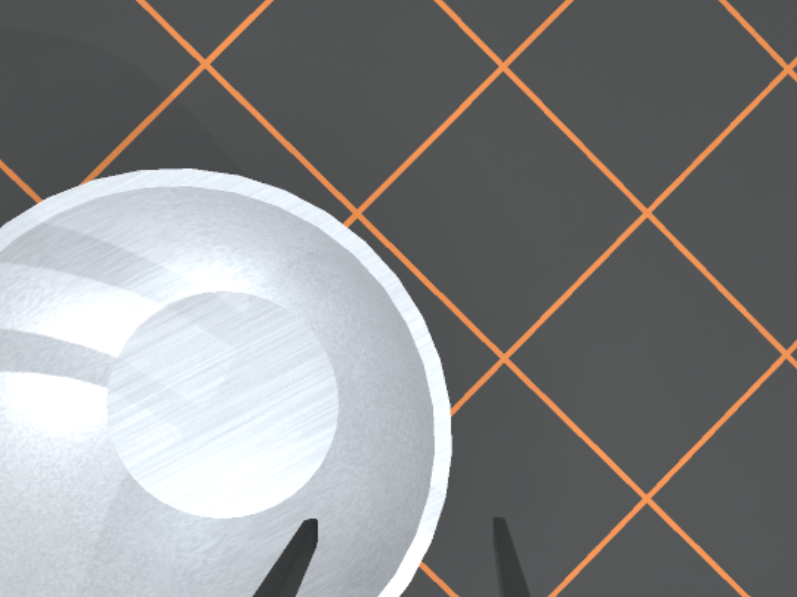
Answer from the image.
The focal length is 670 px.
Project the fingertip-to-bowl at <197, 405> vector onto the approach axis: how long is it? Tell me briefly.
0.013 meters more.
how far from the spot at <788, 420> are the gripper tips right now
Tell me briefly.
Approximately 0.091 meters.
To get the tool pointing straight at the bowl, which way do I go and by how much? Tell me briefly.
0.045 meters left and 0.021 meters up should do it.
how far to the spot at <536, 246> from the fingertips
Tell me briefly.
Estimated at 0.065 meters.
